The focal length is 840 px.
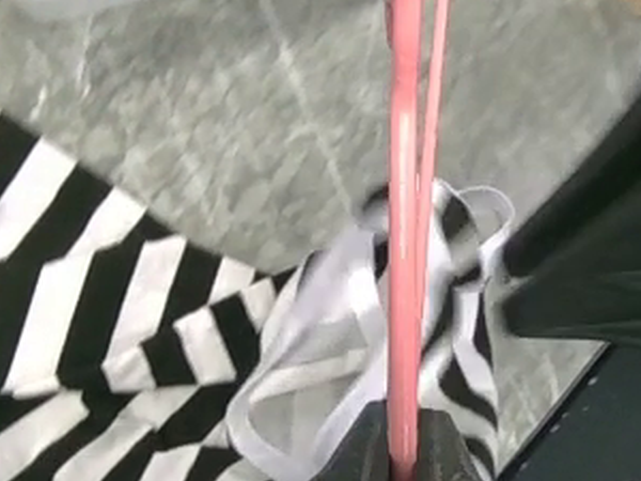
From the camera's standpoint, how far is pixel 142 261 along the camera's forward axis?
428mm

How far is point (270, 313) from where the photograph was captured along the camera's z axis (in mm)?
444

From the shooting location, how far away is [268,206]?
46.8 centimetres

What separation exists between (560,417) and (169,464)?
0.228m

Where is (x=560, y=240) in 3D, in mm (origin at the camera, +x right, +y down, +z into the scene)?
(72, 0, 246)

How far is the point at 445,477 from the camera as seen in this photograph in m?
0.103

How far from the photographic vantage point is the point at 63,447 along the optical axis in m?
0.395

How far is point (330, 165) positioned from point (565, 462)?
22.2 cm

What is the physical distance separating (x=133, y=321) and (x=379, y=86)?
0.202 metres

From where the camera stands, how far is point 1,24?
45.4cm

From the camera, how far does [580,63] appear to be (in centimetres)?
56.1

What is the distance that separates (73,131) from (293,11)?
0.474 feet

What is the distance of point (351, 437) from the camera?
0.124m

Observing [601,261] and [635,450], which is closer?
[601,261]

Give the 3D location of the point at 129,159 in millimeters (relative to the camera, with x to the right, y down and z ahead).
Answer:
(-96, -40, 453)

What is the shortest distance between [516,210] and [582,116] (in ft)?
0.300

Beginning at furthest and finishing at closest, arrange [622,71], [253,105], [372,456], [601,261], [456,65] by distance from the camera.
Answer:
[622,71] → [456,65] → [253,105] → [601,261] → [372,456]

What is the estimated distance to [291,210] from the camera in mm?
471

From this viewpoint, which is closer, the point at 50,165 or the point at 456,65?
the point at 50,165

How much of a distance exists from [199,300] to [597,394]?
245 mm

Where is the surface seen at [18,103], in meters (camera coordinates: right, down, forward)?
(-0.147, -0.066, 0.446)

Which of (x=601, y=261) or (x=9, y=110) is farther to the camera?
(x=9, y=110)

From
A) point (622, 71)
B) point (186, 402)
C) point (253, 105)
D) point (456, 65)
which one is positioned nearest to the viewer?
point (186, 402)
